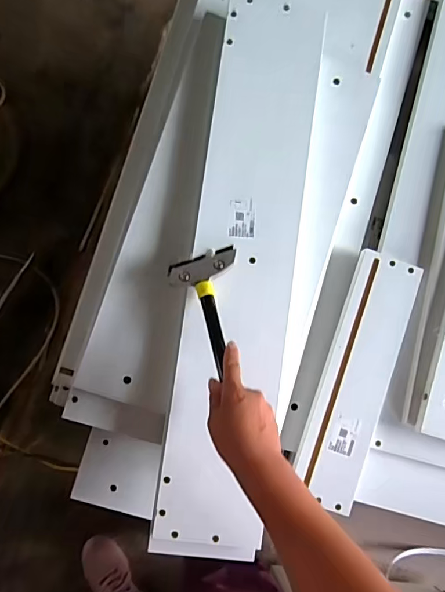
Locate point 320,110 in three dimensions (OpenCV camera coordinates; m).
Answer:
(0.147, -0.275, 0.688)

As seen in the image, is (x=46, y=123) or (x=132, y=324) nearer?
(x=132, y=324)

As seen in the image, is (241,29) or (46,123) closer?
(241,29)

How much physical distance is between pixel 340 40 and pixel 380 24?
77 millimetres

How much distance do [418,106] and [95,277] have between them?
0.600 meters

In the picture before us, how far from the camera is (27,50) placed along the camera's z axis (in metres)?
1.276

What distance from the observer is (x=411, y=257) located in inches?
28.03

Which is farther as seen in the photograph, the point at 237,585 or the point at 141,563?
the point at 141,563

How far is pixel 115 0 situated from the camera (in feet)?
4.332

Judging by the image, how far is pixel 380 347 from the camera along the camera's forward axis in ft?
2.202

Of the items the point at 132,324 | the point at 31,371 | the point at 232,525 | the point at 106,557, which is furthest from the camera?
the point at 31,371

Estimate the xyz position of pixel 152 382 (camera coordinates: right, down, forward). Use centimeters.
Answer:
(-10.2, 12.7, 63.5)

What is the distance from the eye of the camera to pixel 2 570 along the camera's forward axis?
1065mm

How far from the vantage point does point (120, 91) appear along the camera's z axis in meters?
1.307

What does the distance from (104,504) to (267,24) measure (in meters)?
0.790

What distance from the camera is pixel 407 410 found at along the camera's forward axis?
0.667m

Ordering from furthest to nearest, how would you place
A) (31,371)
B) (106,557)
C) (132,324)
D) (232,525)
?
1. (31,371)
2. (106,557)
3. (132,324)
4. (232,525)

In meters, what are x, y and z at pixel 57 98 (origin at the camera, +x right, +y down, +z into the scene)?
(-0.449, -0.531, 1.252)

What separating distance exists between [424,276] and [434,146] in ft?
0.721

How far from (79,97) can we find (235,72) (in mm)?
756

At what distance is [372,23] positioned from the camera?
0.770m

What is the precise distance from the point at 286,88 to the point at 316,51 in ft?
0.244

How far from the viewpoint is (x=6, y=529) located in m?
1.076
